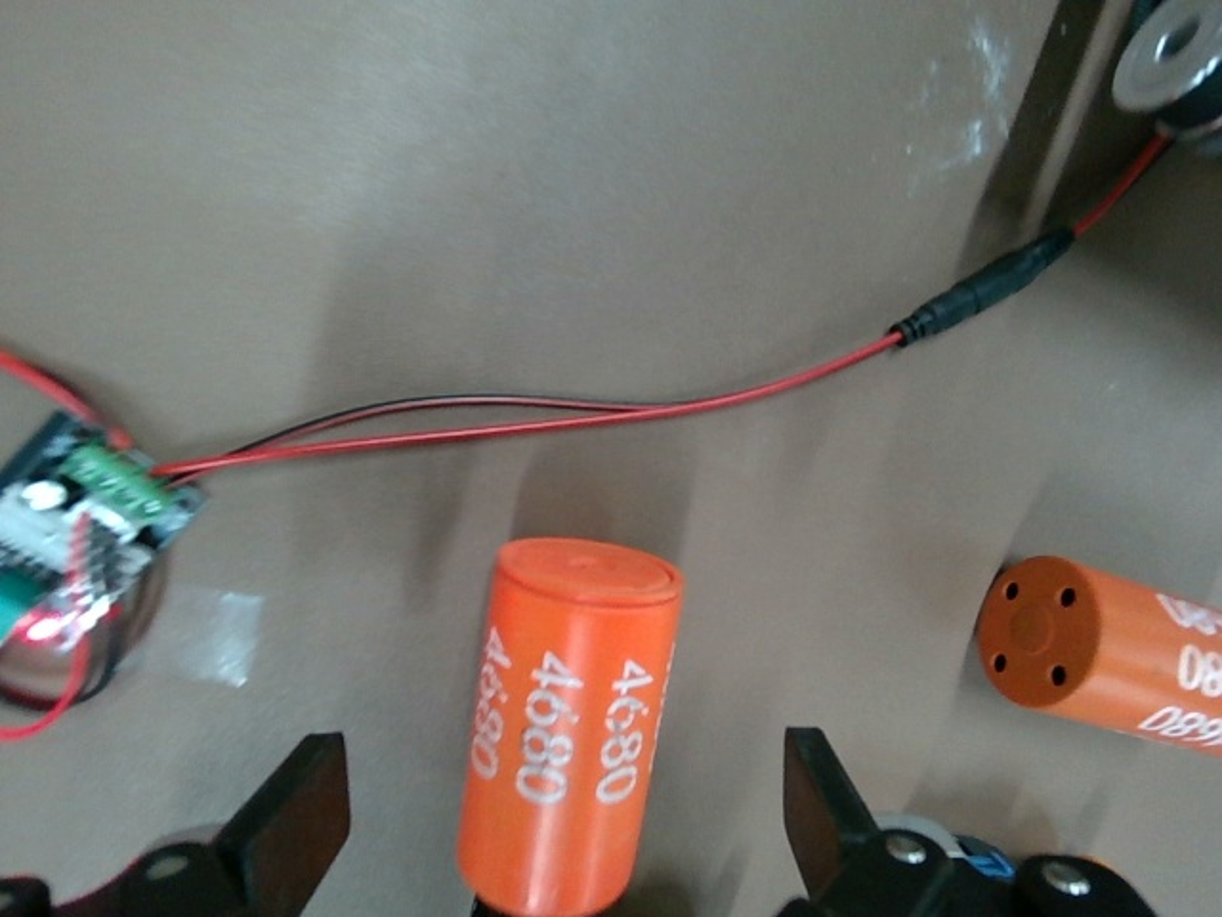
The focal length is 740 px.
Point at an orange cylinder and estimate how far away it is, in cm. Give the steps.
Pixel: (583, 612)
Opposite edges: (474, 717), (654, 743)
Size in pixels = sqrt((654 - 474)^2 + (743 - 717)^2) = 182 px
Actual size ≈ 4.3 cm
Distance = focal length * actual size / size in pixels = 740 * 4.3 / 182 = 17.5 cm
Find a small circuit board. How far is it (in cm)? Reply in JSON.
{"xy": [65, 476], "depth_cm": 16.1}
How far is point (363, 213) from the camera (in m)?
0.176
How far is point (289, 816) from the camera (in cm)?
12.3
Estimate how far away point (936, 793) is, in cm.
24.4
